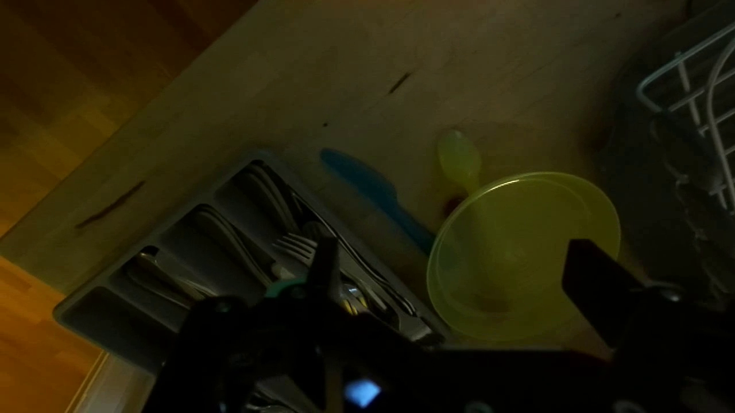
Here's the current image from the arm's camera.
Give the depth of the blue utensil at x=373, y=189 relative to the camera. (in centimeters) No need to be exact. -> About 37 cm
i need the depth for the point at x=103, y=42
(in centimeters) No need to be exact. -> About 114 cm
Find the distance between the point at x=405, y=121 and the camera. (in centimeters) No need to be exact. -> About 34 cm
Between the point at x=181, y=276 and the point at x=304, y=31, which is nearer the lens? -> The point at x=304, y=31
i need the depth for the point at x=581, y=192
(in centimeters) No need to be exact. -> About 37 cm
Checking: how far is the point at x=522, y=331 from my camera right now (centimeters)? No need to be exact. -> About 44 cm
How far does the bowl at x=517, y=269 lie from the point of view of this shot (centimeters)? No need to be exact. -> About 42 cm
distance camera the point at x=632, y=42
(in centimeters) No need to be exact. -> About 31 cm
